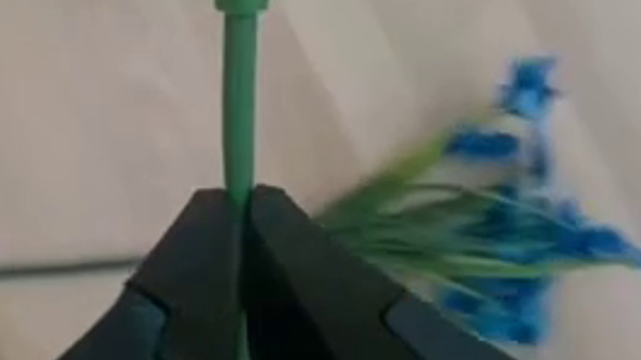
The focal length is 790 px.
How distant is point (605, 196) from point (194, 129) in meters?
0.239

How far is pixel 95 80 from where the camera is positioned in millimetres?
336

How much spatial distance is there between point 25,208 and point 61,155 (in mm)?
27

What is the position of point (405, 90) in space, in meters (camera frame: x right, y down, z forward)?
(0.042, -0.047, 0.414)

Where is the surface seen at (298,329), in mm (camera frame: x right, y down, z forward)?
(-2, 14, 79)

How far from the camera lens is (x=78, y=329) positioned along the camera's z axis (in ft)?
1.048

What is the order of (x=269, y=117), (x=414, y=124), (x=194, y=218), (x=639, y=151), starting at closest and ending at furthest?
(x=194, y=218)
(x=269, y=117)
(x=414, y=124)
(x=639, y=151)

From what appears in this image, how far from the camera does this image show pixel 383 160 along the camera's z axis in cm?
40.1

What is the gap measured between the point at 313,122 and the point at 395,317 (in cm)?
31.5

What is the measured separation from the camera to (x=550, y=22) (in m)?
0.468

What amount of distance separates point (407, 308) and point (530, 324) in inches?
12.79

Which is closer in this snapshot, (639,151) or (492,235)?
(492,235)

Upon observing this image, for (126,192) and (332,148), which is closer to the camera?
(126,192)

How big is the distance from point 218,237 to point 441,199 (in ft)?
1.056

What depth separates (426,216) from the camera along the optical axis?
393 millimetres

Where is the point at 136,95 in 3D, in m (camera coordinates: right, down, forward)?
(-0.083, -0.038, 0.344)

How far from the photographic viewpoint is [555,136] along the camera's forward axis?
1.494ft

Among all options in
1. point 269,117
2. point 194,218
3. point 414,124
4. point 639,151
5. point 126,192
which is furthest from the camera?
point 639,151

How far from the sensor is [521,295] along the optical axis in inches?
15.04

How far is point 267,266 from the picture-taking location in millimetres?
87

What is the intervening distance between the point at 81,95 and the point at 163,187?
2.16 inches

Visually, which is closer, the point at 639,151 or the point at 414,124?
the point at 414,124

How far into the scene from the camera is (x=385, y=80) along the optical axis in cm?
40.9
